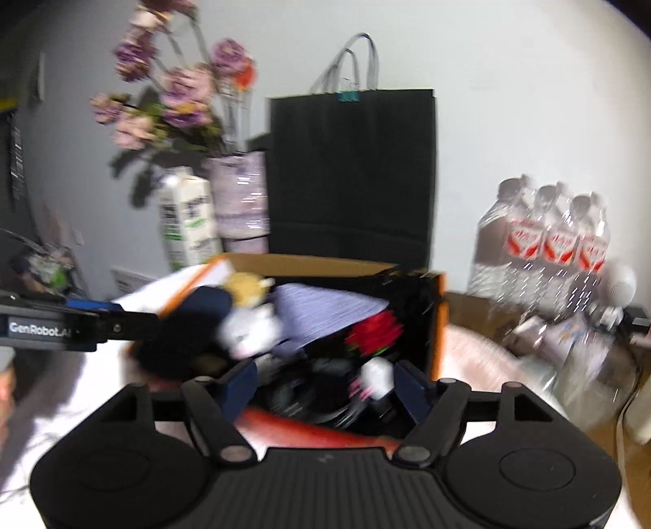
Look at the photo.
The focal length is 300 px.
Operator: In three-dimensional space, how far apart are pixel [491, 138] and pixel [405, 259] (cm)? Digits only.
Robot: 23.4
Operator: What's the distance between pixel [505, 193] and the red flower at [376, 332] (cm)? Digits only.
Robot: 30.5
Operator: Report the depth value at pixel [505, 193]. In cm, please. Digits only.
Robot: 39.4
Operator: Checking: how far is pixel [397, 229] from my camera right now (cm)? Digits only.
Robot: 38.8
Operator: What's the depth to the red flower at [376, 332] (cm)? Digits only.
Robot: 32.3
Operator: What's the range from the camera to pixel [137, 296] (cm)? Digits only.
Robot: 39.2
